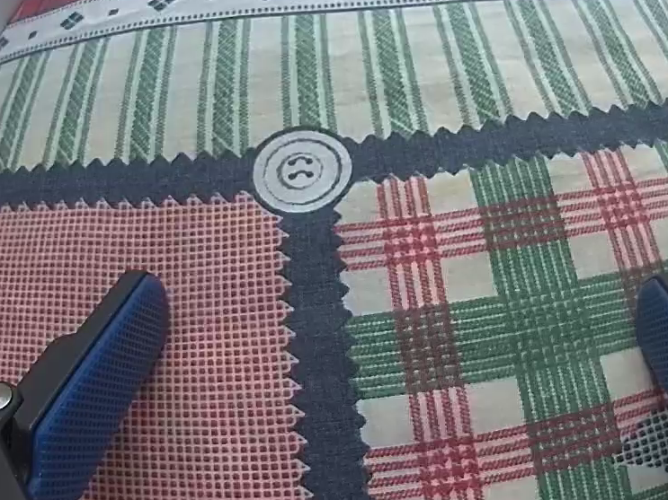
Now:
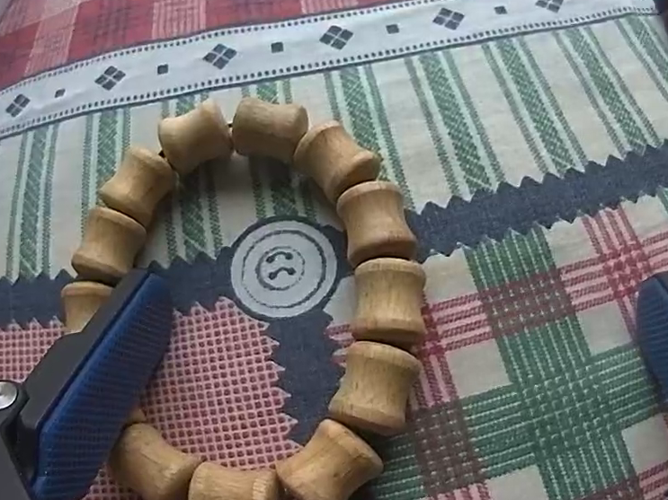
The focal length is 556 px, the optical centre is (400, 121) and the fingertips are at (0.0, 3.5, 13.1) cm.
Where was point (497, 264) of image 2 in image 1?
[499, 184]
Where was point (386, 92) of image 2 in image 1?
[412, 31]
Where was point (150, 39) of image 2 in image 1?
out of view
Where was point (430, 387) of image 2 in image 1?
[422, 289]
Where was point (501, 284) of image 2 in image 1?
[500, 202]
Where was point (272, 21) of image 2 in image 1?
out of view
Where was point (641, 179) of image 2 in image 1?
[640, 130]
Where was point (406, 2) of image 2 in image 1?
out of view
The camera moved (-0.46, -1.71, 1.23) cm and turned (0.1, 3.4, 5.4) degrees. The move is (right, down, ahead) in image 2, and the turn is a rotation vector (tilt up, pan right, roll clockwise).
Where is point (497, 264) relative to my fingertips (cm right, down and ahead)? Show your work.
In image 1: (499, 184)
Lens distortion: small
With the camera's turn undone = (499, 184) rotated by (-0.1, -3.4, -5.4) degrees = (471, 176)
Disparity in y = 176 - 264 = -88 px
Pixels from centre = 176 - 121 = 55 px
Depth = (focal length * move down - pixels from centre * move ahead) / disparity = (556 * (-1.71) - 55 * 1.23) / (-88) = (-950.76 - 67.65) / (-88) = -1018.41 / (-88) = 11.6 cm
Right of the camera = (x - centre x) * depth / focal length = (497 - 400) * 11.6 / 556 = 2.0 cm
Down from the camera = (y - centre y) * depth / focal length = (264 - 121) * 11.6 / 556 = 3.0 cm
From the fingertips = (right, down, depth) - fingertips = (2.0, 3.0, 11.6) - (0.0, 3.5, 13.1) = (2.0, -0.5, -1.5) cm
Between the fingers? maybe
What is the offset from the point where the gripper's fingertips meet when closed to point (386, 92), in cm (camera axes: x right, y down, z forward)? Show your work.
In image 1: (412, 31)
Lens distortion: small
With the camera's turn undone = (412, 31) rotated by (-0.1, -3.4, -5.4) degrees = (371, 33)
Disparity in y = 33 - 92 = -59 px
Pixels from centre = 33 - 121 = -88 px
Depth = (focal length * move down - pixels from centre * move ahead) / disparity = (556 * (-1.71) - (-88) * 1.23) / (-59) = (-950.76 - (-108.24)) / (-59) = -842.52 / (-59) = 14.3 cm
Right of the camera = (x - centre x) * depth / focal length = (386 - 400) * 14.3 / 556 = -0.4 cm
Down from the camera = (y - centre y) * depth / focal length = (92 - 121) * 14.3 / 556 = -0.7 cm
From the fingertips = (right, down, depth) - fingertips = (-0.4, -0.7, 14.3) - (0.0, 3.5, 13.1) = (-0.4, -4.2, 1.2) cm
Between the fingers? no
